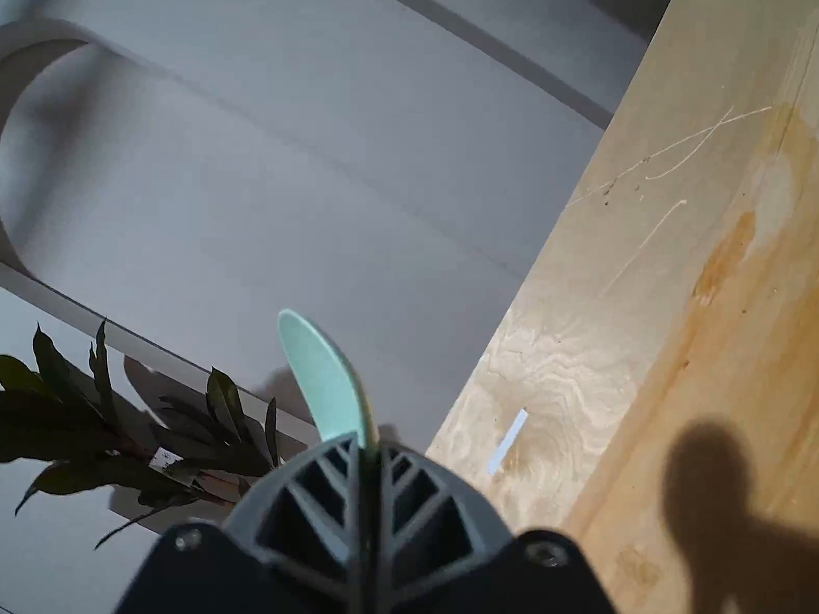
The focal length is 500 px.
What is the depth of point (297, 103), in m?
1.42
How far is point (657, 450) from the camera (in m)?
0.17
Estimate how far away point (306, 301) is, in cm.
168.0
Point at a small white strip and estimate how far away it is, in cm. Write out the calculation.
Pixel: (507, 443)
Edges: (488, 474), (525, 409)
Apparent size = sqrt((525 - 488)^2 + (474 - 409)^2) = 75 px
Physical size: about 4.5 cm
Distance = focal length * physical size / apparent size = 500 * 4.5 / 75 = 30.0 cm
